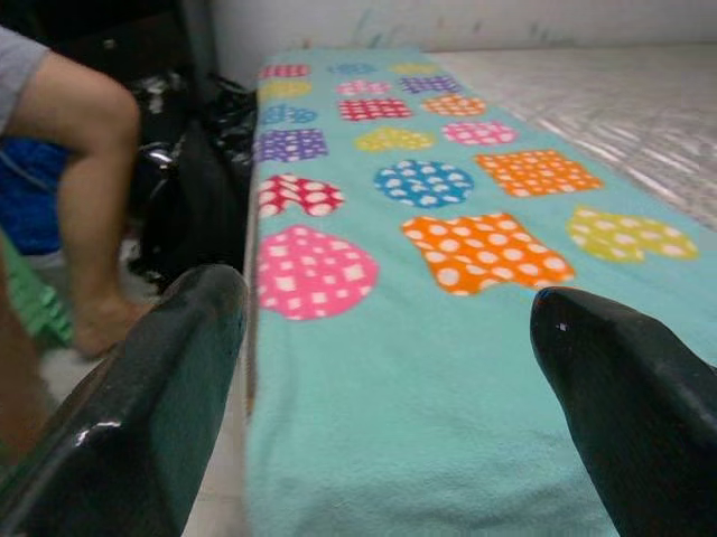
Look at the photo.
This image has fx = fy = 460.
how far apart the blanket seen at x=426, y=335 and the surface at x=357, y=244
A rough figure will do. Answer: Between the blanket seen at x=426, y=335 and the surface at x=357, y=244, the distance is 6in.
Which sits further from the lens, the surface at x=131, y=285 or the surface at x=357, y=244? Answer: Given the surface at x=357, y=244 and the surface at x=131, y=285, the farther one from the lens is the surface at x=131, y=285.
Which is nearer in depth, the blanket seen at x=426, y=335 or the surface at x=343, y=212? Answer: Weighing the blanket seen at x=426, y=335 against the surface at x=343, y=212 for camera distance, the nearer is the blanket seen at x=426, y=335.
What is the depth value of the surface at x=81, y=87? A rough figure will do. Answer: The surface at x=81, y=87 lies at roughly 30in from the camera.
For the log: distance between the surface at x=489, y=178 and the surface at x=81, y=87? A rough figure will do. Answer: Straight-line distance, the surface at x=489, y=178 to the surface at x=81, y=87: 27in.
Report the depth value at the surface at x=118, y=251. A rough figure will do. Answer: From the viewpoint of this photo, the surface at x=118, y=251 is 34in away.
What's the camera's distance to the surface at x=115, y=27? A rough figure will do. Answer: The camera is separated from the surface at x=115, y=27 by 37in.
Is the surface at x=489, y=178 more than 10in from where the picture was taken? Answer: yes
